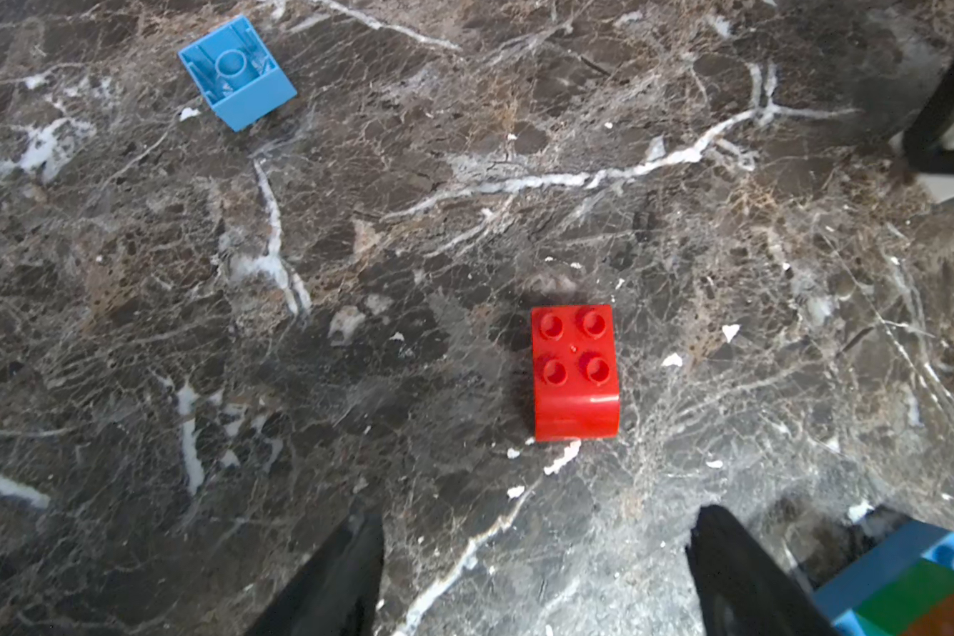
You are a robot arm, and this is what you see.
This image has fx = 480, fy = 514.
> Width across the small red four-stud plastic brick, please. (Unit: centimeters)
approx. 3.1 centimeters
